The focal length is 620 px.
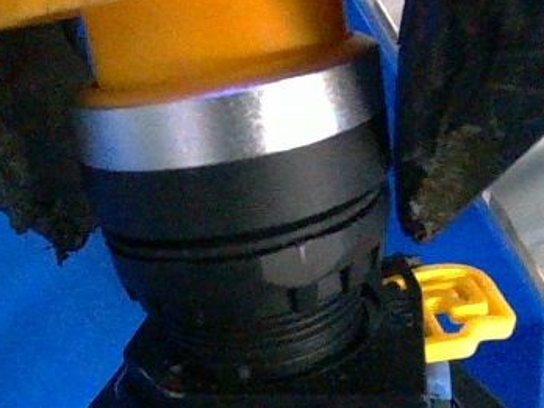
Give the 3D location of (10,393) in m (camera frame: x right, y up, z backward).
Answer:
(-0.140, -0.102, -0.321)

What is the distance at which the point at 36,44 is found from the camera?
73 mm

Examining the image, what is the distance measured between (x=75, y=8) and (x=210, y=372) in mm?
41

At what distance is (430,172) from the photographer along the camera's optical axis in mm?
71

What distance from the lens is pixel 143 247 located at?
6.5 cm

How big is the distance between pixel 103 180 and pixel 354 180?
0.03 m

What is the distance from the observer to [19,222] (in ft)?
0.25

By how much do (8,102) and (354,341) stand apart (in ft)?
0.16

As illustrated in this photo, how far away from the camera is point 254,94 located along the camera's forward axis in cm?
5.8

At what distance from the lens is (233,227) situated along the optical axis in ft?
0.20

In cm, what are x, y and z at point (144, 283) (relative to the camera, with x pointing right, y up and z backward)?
(-1.4, -0.9, -6.6)

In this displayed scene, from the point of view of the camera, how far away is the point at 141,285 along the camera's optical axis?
67 millimetres

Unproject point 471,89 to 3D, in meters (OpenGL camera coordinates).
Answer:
(0.020, 0.011, -0.064)

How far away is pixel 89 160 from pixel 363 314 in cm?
3.7

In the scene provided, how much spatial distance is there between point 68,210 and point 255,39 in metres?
0.04

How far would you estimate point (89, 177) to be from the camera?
6.7 cm

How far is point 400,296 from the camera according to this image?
0.08m
